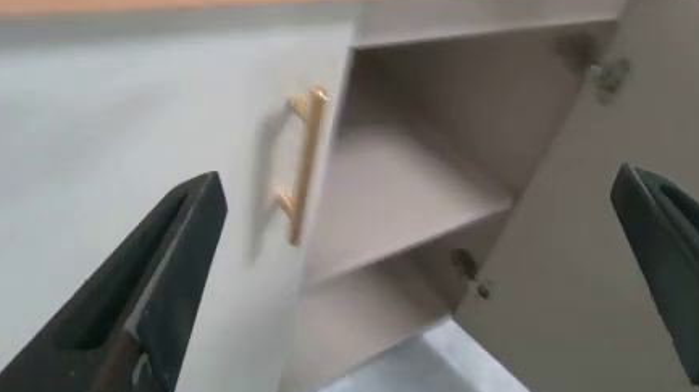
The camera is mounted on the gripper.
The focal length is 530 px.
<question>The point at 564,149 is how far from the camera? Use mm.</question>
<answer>686 mm.</answer>
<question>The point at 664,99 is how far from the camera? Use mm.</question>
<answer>560 mm.</answer>
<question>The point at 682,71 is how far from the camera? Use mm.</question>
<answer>539 mm.</answer>
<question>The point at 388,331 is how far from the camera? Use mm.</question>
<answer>875 mm.</answer>
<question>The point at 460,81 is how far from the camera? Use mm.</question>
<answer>824 mm.</answer>
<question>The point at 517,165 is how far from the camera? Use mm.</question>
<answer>765 mm.</answer>
